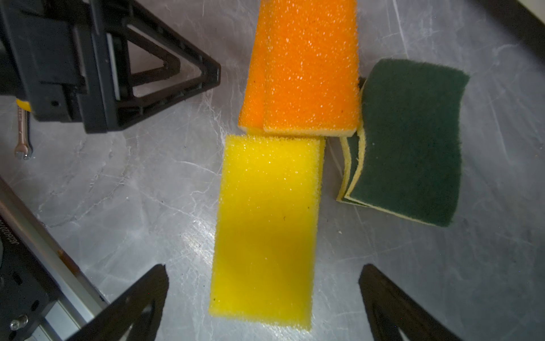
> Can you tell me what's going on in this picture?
A gripper's dark fingertips reach in over a grey, marbled surface where orange, yellow and dark green sponges or scouring pads lie together, with black equipment off to the left.
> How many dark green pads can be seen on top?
There is one dark green pad showing.
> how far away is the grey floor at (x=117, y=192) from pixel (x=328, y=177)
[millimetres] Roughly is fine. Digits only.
230
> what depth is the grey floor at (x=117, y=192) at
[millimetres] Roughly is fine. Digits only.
214
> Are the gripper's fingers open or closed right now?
They are open, with a wide gap between them.
